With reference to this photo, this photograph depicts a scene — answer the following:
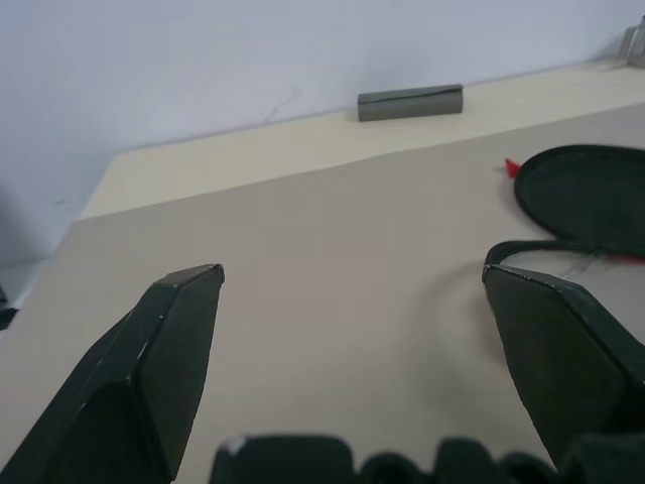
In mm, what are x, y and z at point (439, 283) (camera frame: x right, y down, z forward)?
(87, 32, 312)

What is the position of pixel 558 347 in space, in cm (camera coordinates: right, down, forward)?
(4.2, 1.9, 7.4)

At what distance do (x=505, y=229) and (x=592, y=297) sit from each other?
1.005ft

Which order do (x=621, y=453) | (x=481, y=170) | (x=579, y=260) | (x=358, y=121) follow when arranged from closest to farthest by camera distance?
(x=621, y=453)
(x=579, y=260)
(x=481, y=170)
(x=358, y=121)

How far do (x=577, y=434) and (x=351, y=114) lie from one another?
65.8cm

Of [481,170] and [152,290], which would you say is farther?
[481,170]

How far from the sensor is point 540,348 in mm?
79

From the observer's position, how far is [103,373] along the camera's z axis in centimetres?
5.8

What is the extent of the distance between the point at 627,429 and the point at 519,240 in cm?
30.9

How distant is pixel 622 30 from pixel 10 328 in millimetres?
1018

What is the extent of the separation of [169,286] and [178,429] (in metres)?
0.026

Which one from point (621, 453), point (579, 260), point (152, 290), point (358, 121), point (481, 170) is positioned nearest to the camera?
point (621, 453)

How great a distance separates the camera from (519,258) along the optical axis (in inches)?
12.61

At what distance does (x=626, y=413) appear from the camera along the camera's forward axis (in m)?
0.060

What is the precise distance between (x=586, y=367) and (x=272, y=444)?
0.053m

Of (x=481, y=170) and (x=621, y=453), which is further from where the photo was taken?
(x=481, y=170)

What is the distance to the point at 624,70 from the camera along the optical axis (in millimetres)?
685

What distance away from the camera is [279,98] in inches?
26.89

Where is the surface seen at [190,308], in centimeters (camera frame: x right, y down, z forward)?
(-2.7, 1.3, 7.9)

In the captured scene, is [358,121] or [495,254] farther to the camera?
[358,121]

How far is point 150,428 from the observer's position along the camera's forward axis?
0.204 feet

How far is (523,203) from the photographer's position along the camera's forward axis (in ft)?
1.207

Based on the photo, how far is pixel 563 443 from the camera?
2.80 inches
